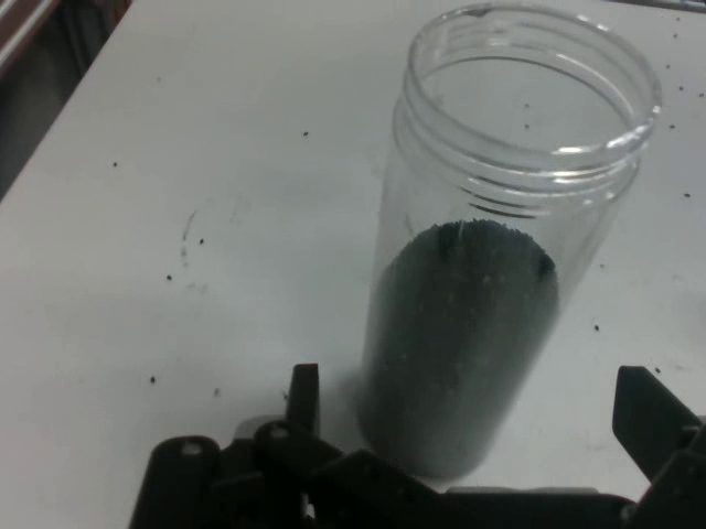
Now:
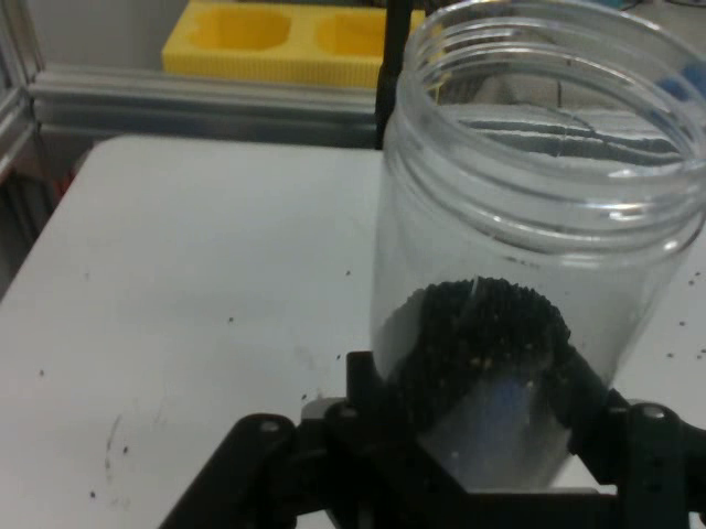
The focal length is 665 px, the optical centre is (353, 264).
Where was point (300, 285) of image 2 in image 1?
[377, 107]
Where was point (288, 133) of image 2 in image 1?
out of view
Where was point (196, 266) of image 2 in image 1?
[269, 79]
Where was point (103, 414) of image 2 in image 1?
[178, 208]
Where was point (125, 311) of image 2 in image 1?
[197, 115]
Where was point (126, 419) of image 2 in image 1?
[201, 214]
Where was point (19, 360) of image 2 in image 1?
[92, 151]
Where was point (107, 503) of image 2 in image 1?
[184, 286]
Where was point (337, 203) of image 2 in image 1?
[417, 30]
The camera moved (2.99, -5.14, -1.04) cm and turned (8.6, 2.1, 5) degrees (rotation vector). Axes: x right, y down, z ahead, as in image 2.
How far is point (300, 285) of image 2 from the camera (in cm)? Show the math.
In image 1: (377, 107)
Lens distortion: small
With the camera's turn undone = (377, 107) rotated by (-8.6, -2.1, -5) degrees = (343, 209)
Parallax in y = 209 - 285 = -76 px
Pixels from centre = 209 - 264 = -55 px
Depth = (focal length * move down - pixels from centre * move ahead) / parallax = (665 * (-5.14) - (-55) * (-1.04)) / (-76) = (-3418.1 - 57.2) / (-76) = -3475.3 / (-76) = 45.7 cm
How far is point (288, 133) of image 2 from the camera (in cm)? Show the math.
In image 1: out of view, so can't triangulate
Depth ≈ 73.7 cm
